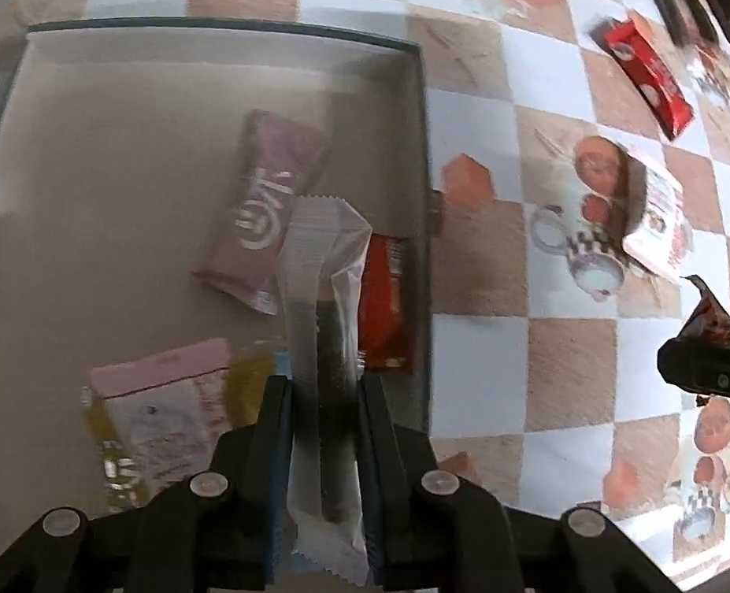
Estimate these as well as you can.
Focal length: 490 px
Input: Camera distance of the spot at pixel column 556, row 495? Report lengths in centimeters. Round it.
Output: 25 centimeters
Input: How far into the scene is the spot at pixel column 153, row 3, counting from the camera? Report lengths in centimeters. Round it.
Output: 23 centimeters
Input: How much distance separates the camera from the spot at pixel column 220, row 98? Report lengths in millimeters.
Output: 230 millimeters
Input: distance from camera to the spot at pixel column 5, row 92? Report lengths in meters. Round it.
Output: 0.18 meters
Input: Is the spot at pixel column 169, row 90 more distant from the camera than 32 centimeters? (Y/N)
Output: N
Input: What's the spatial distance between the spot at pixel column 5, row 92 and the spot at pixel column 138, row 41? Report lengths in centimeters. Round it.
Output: 8 centimeters
